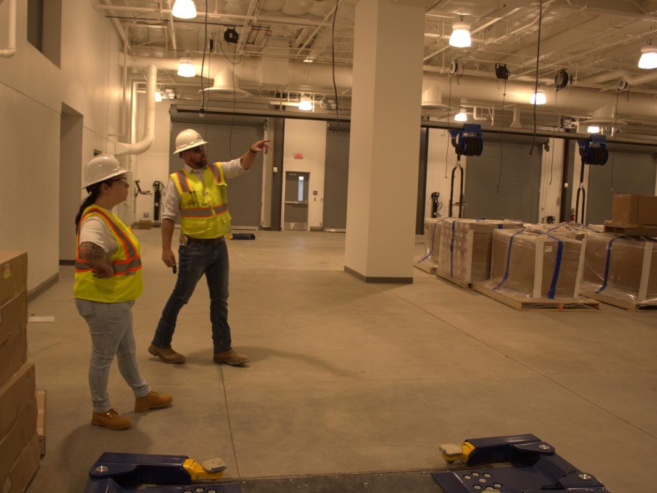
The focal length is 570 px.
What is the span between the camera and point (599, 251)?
27.1 ft

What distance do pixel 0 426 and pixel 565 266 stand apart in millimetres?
6756

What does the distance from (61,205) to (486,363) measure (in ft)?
25.1

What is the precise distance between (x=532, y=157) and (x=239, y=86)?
11914 millimetres

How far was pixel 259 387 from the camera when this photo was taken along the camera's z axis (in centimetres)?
398

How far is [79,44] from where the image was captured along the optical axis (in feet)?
29.5

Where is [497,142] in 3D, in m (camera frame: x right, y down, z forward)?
(6.09, -3.76, 20.71)

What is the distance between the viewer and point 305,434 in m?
3.26

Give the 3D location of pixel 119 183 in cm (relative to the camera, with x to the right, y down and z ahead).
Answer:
(-113, -34, 307)

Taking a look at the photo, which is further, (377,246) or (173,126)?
(173,126)

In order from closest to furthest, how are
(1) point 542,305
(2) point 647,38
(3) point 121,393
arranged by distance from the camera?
(3) point 121,393
(1) point 542,305
(2) point 647,38

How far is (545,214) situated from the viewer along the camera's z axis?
21.6 m

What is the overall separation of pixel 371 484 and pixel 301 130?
17384mm

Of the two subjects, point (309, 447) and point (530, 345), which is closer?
point (309, 447)

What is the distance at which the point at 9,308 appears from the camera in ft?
7.89

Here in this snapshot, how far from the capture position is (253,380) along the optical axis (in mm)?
4128

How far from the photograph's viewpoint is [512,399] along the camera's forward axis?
3.99m

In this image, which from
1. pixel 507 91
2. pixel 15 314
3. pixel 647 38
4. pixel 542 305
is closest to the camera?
pixel 15 314

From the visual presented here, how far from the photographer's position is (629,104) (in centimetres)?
1540

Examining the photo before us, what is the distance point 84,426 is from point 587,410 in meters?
3.18

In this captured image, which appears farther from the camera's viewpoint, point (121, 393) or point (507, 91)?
point (507, 91)

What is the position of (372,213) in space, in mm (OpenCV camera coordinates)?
(653, -498, 8559)

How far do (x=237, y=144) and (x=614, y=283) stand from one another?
13463mm
